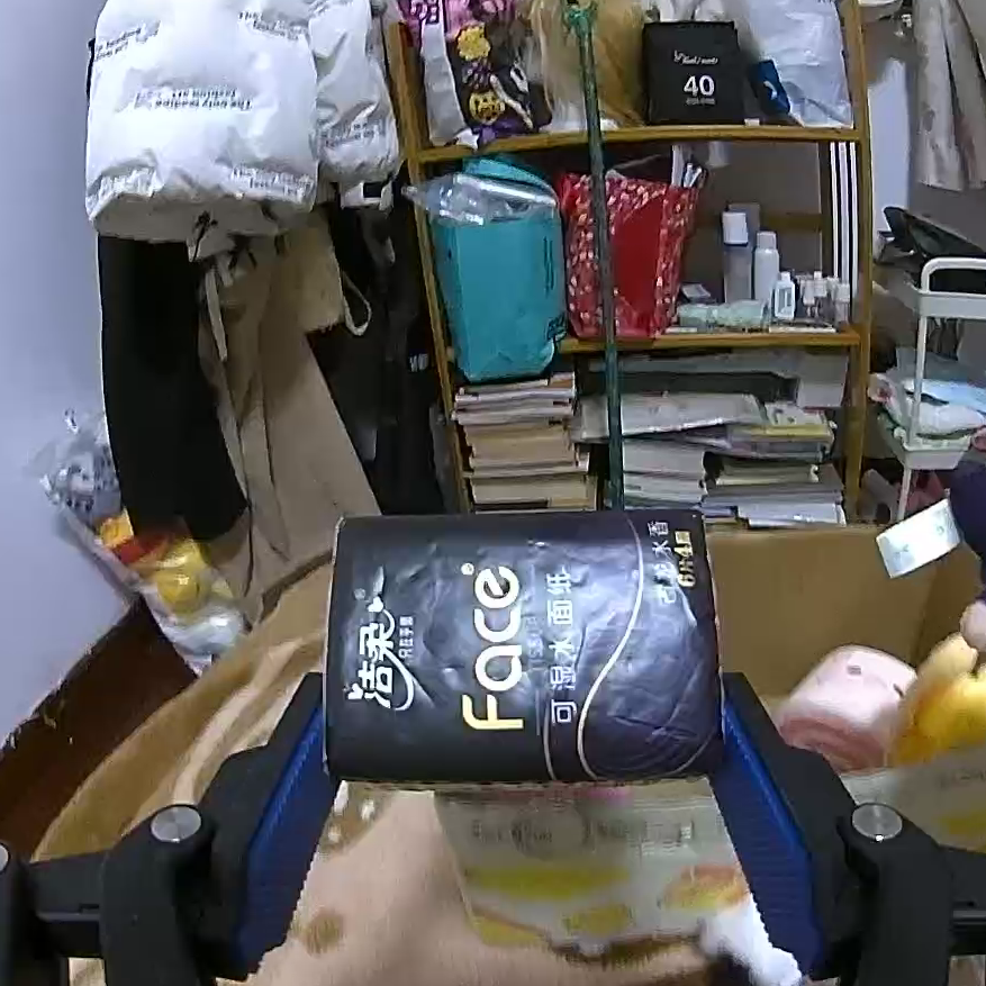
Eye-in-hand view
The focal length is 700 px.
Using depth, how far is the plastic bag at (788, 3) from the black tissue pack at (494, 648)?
roughly 1090 mm
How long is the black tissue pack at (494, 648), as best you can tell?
roughly 62 mm
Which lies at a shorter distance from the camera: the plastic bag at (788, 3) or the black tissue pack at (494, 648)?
the black tissue pack
